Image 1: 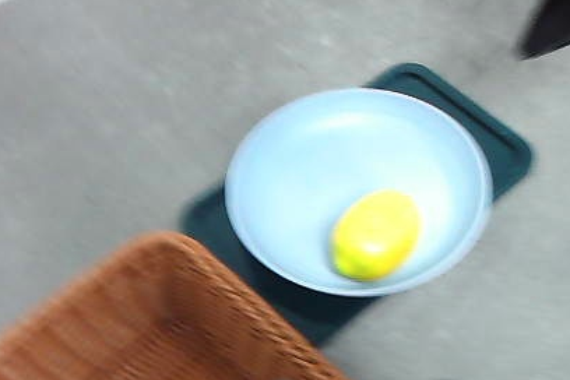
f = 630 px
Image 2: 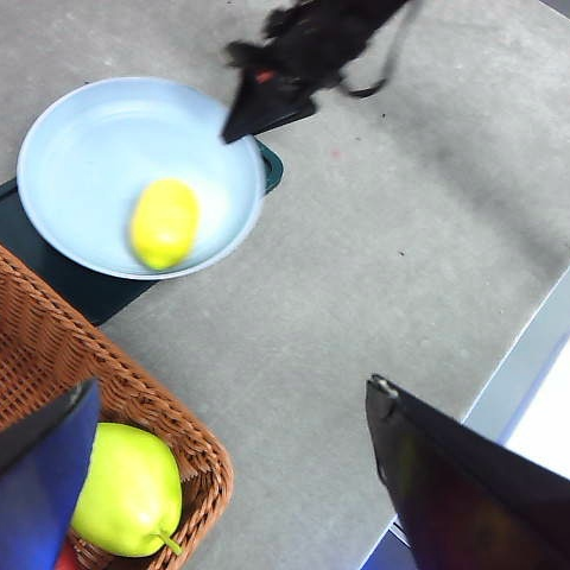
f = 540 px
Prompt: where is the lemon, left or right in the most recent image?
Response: left

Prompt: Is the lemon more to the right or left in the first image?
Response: right

